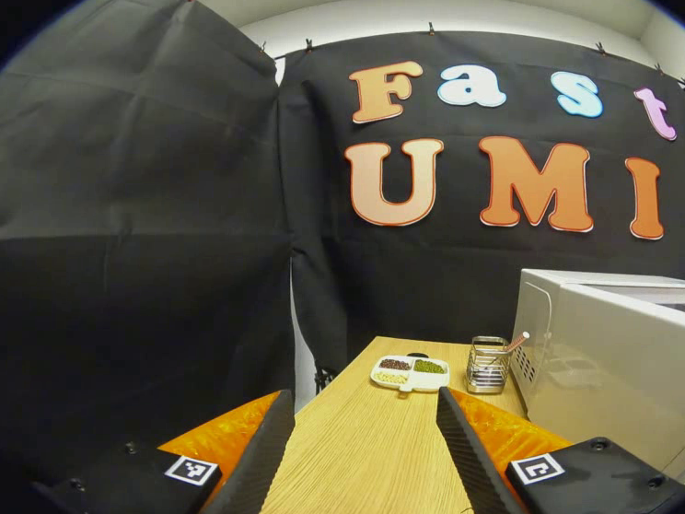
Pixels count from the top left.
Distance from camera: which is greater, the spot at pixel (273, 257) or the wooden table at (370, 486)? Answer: spot at pixel (273, 257)
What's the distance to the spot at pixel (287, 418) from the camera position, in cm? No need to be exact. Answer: 13
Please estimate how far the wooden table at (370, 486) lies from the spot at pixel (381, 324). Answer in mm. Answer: 762
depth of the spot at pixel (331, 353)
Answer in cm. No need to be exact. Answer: 109
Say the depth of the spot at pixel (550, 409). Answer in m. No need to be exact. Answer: 0.28
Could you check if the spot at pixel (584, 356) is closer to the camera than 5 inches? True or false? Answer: false
